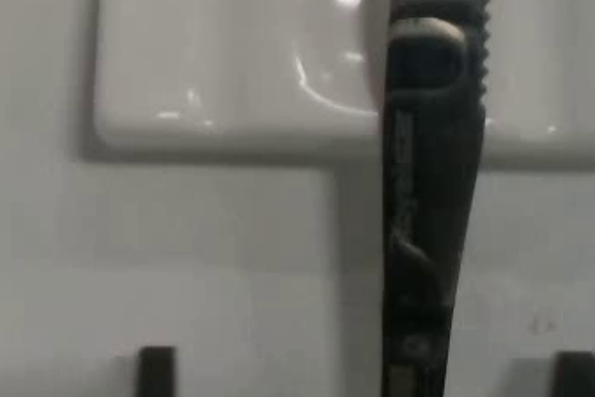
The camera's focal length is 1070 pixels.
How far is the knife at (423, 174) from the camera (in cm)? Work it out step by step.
Physical size: about 1.6 cm
Endpoints: (384, 173), (478, 177)
Apparent size = sqrt((478 - 384)^2 + (177 - 173)^2) = 94 px
Distance = focal length * physical size / apparent size = 1070 * 1.6 / 94 = 18.2 cm
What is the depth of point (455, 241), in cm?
18.3
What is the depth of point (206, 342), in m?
0.199
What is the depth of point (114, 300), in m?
0.199
